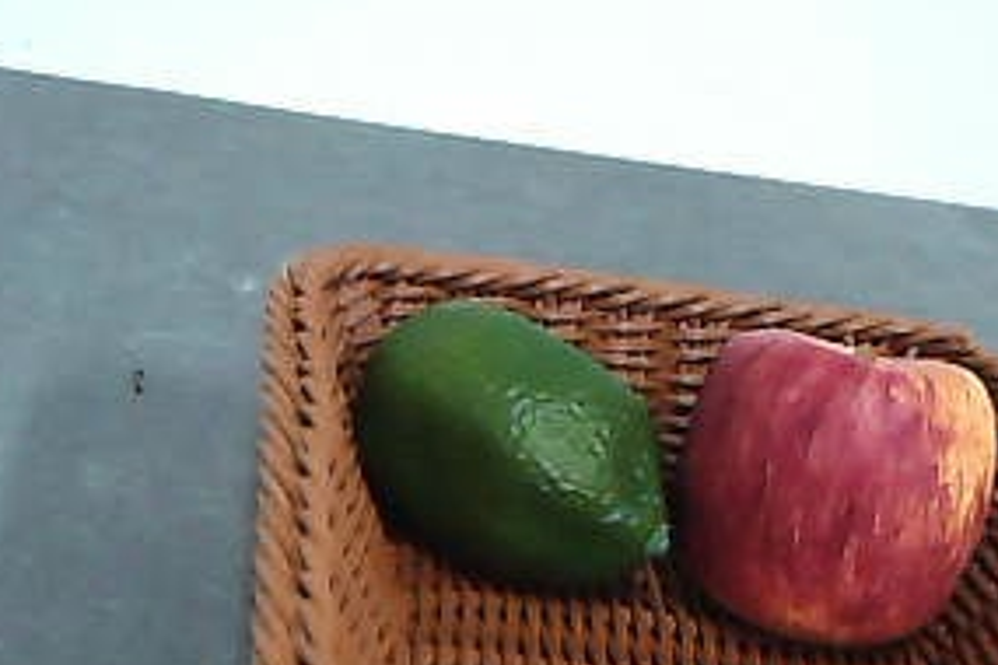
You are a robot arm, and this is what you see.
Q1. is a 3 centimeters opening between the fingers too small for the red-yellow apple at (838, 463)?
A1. yes

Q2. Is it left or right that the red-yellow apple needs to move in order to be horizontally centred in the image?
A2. left

